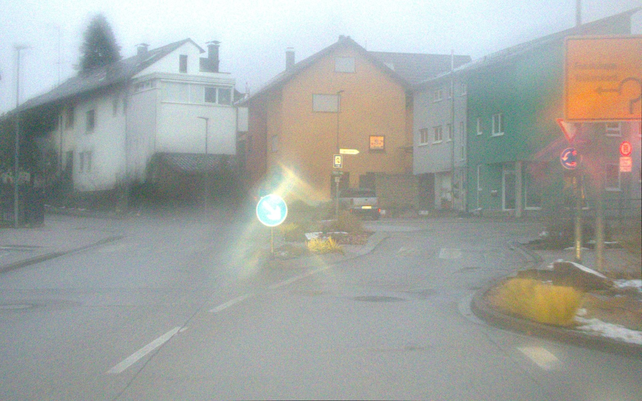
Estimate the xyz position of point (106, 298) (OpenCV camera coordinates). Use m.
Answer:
(-2.92, 1.39, 15.74)

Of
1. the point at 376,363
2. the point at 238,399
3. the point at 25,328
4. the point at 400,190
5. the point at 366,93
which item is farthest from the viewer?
the point at 366,93

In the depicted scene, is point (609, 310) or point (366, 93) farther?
point (366, 93)

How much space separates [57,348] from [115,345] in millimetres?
602

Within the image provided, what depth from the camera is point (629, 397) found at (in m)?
8.57

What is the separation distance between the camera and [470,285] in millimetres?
16206

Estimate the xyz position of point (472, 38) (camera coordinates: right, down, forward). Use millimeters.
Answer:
(2143, -2198, 16006)

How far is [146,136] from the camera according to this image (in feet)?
206

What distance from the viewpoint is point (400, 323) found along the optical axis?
522 inches

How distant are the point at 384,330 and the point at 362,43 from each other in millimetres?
65325

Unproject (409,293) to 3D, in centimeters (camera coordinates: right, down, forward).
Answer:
(133, 141, 1677)

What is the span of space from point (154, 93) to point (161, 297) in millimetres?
46919

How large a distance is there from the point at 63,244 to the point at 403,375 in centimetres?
2163

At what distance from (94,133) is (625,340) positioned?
61.0 meters

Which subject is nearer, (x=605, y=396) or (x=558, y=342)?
(x=605, y=396)

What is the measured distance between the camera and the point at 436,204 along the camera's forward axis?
63.9m

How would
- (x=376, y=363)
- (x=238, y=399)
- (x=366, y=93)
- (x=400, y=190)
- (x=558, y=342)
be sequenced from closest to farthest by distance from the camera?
(x=238, y=399) → (x=376, y=363) → (x=558, y=342) → (x=400, y=190) → (x=366, y=93)

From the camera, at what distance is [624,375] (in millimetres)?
9659

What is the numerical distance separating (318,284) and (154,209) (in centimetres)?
3974

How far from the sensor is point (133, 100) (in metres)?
64.9

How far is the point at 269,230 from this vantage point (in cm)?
2188

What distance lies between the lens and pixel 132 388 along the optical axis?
8682 millimetres
